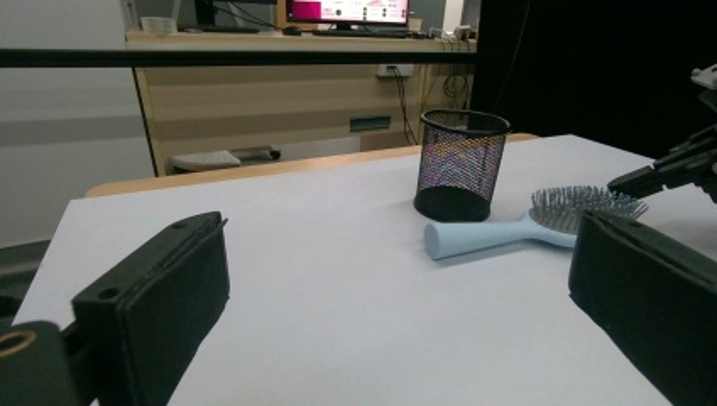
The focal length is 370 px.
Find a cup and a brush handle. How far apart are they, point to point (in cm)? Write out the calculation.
Cup: pixel (464, 132), depth ~ 33.0 cm
Brush handle: pixel (452, 239), depth ~ 31.1 cm
Gap across the image ~ 9.5 cm
Depth gap = 33.0 - 31.1 = 1.9 cm
Distance = sqrt(gap across the image**2 + depth gap**2) = sqrt(9.5**2 + 1.9**2) = 9.7 cm
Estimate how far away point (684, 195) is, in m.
0.465
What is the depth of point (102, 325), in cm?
5.6
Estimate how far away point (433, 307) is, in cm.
26.5
